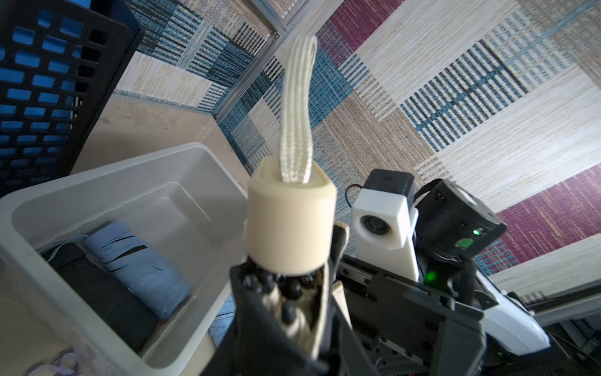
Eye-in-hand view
### I'd like the distance from the camera to the blue umbrella at 136,263. Use cm.
The camera sees the blue umbrella at 136,263 at a depth of 31.3 centimetres.

### Report the longest visible dimension of the blue umbrella at 136,263. Use cm.
Tip to tip, the blue umbrella at 136,263 measures about 16.0 centimetres.

### What is the direct line distance between the blue umbrella at 136,263 and the box at 130,182, in cm?
The direct distance between the blue umbrella at 136,263 and the box at 130,182 works out to 11.5 centimetres.

### So how far away from us is the box at 130,182 in this picture, in cm?
The depth of the box at 130,182 is 31.9 centimetres.

